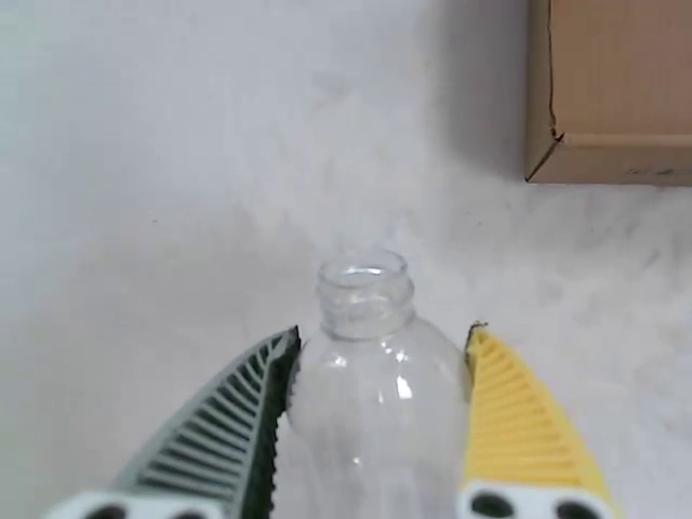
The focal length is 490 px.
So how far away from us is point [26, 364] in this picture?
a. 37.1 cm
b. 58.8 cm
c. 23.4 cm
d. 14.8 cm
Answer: c.
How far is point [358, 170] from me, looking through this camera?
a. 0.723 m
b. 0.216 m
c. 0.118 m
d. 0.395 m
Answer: b.
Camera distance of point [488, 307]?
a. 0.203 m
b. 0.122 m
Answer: a.
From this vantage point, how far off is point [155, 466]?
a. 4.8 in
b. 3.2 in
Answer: b.
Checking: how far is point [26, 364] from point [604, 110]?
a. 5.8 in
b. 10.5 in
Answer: b.
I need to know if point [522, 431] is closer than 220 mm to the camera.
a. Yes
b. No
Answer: a.
